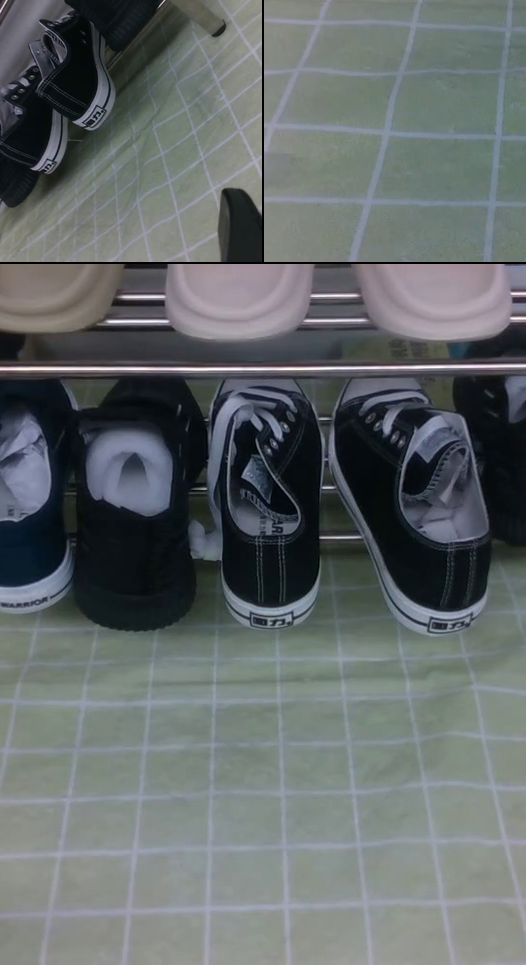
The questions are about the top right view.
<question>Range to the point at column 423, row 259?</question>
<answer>about 26.0cm</answer>
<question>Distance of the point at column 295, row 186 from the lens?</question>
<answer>about 29.3cm</answer>
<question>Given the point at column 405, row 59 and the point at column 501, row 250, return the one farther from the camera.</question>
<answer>the point at column 405, row 59</answer>
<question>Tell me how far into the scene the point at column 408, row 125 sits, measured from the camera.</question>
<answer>about 31.2cm</answer>
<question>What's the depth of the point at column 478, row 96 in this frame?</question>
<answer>about 32.0cm</answer>
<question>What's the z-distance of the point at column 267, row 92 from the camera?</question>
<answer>about 33.7cm</answer>
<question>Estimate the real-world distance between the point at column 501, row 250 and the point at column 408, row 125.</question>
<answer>about 7.8cm</answer>
